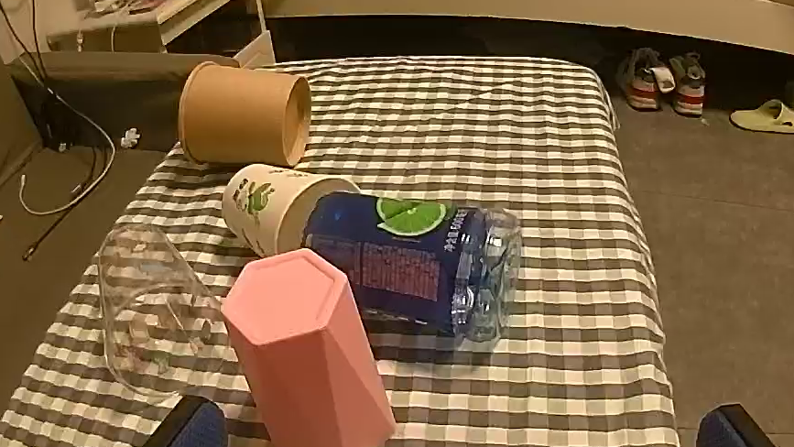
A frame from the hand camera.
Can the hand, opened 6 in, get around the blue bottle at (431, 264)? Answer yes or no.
yes
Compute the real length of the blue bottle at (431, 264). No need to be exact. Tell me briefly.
Roughly 4 in at its longest.
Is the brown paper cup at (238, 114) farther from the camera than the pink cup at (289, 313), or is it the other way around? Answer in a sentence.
The brown paper cup is more distant.
